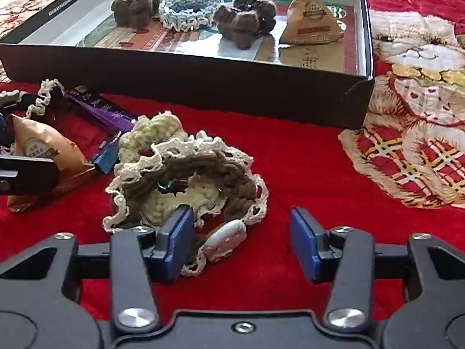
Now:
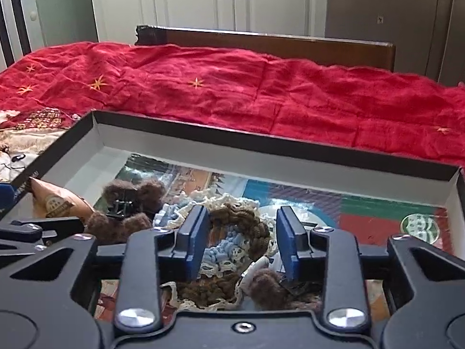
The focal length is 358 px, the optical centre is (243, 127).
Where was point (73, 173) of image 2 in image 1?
[96, 4]
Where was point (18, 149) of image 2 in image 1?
hidden
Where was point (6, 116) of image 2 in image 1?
out of view
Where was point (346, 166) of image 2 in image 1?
out of view
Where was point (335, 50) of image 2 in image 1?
out of view
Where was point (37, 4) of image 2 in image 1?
out of view
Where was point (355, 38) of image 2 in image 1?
out of view
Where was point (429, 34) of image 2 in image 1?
out of view
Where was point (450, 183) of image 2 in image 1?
out of view
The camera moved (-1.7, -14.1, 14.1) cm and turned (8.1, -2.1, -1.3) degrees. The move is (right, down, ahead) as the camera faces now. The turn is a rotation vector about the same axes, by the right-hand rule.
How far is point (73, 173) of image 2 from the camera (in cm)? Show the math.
In image 1: (96, 4)
Lens distortion: too large to triangulate
Depth by eye: about 28.8 cm
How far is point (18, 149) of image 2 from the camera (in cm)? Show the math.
In image 1: hidden, so can't triangulate
Depth by eye: about 32.9 cm
